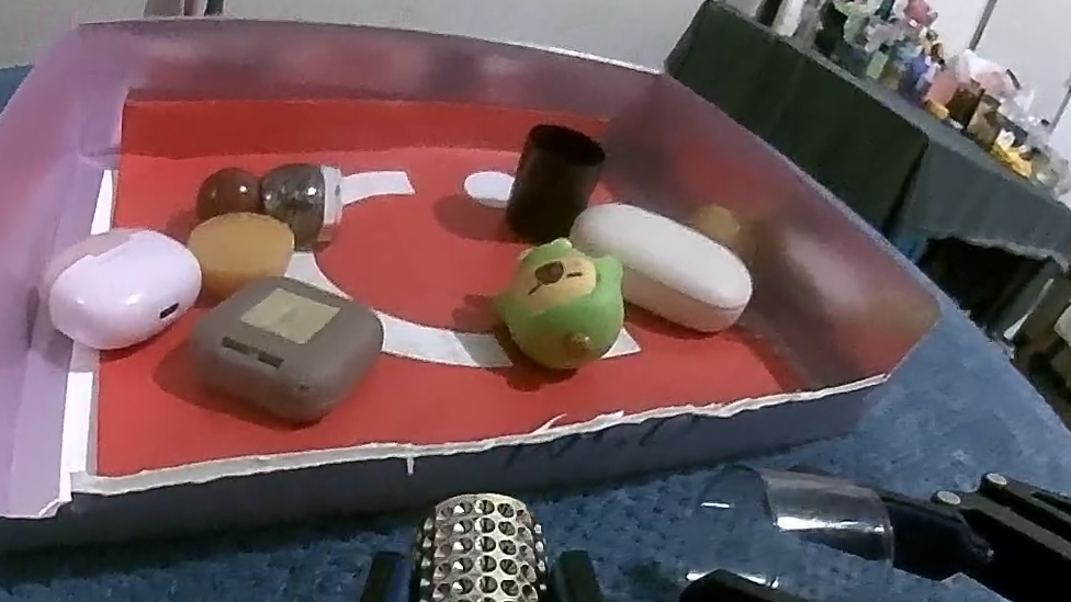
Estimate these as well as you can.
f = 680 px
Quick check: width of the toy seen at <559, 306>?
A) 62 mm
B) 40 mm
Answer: B) 40 mm
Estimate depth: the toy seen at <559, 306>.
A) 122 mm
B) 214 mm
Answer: B) 214 mm
